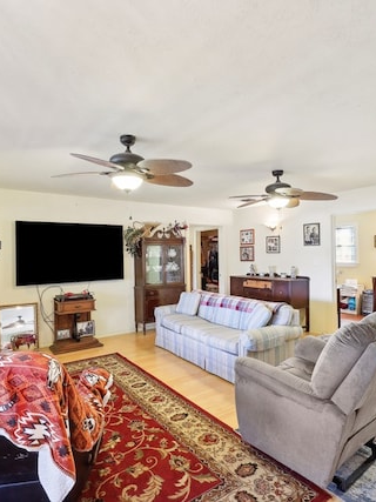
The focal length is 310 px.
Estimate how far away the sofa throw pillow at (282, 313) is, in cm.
364.1
